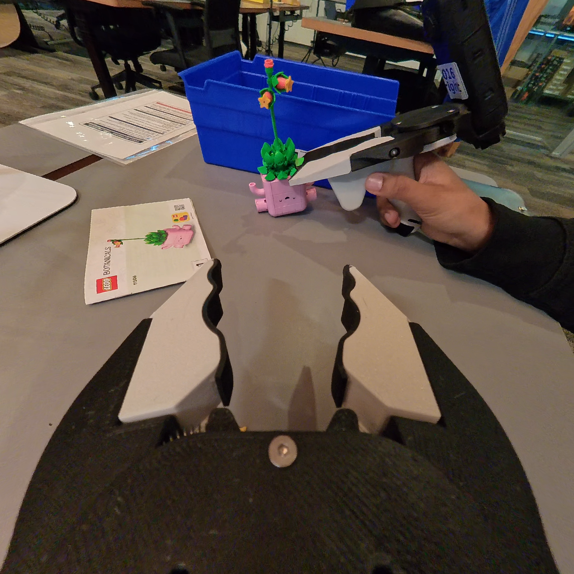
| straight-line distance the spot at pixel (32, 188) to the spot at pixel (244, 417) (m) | 0.34 |
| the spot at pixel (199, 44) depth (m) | 1.79 |
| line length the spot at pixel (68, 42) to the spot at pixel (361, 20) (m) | 4.41 |
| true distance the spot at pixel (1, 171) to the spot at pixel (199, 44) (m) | 2.27 |
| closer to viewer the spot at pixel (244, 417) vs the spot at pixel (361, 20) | spot at pixel (244, 417) |
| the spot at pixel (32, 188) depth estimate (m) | 0.27 |
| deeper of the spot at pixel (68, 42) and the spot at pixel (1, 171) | spot at pixel (68, 42) |
